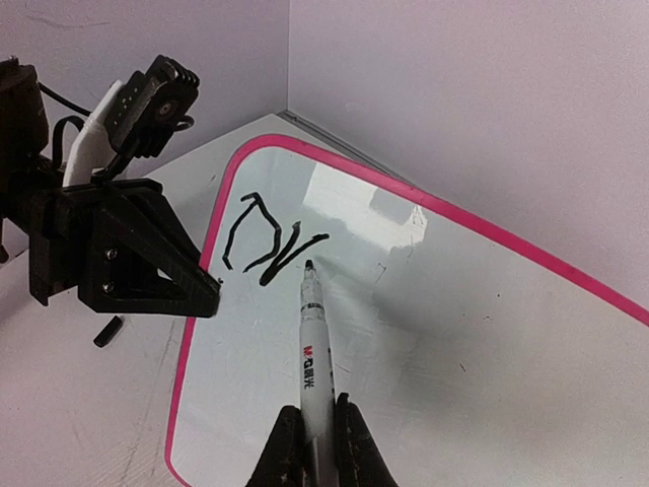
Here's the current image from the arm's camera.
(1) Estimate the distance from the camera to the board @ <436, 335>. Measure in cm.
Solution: 14.2
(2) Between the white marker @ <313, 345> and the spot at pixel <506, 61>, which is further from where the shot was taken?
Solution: spot at pixel <506, 61>
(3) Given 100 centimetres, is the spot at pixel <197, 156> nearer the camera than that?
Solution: yes
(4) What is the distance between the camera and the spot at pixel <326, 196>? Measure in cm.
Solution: 15.0
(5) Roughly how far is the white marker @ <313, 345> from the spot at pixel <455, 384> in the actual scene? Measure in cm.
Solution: 8.0
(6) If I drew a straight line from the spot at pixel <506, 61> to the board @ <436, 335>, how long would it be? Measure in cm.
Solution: 36.8
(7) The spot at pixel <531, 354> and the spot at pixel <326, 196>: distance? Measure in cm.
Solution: 11.5
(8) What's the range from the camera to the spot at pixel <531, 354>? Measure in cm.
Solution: 12.7
